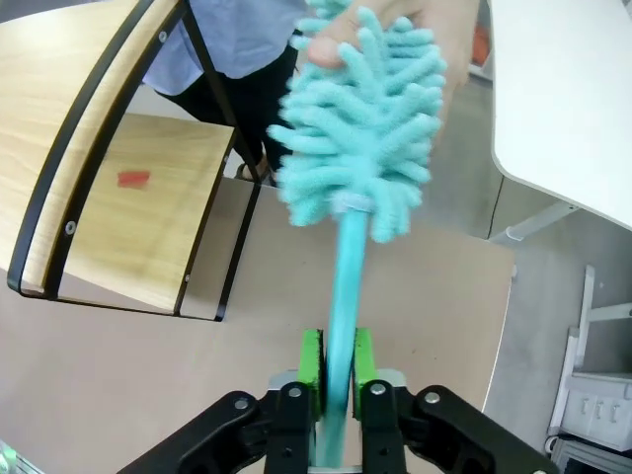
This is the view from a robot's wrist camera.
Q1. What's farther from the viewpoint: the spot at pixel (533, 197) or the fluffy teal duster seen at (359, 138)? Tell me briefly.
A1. Farther: the spot at pixel (533, 197)

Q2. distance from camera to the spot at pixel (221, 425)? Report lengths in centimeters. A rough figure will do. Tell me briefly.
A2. About 9 centimetres.

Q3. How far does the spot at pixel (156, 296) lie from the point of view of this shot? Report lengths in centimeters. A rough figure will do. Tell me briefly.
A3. It's roughly 32 centimetres from the lens.

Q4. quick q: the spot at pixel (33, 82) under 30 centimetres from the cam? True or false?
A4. True.

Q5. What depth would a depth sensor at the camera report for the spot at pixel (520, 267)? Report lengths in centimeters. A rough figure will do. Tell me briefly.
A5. It's 131 centimetres away.

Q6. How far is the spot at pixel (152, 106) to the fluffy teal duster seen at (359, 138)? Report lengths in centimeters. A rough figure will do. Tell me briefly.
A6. It's about 177 centimetres.

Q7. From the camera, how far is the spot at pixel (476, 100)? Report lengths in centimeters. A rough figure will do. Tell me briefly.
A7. It's about 159 centimetres away.

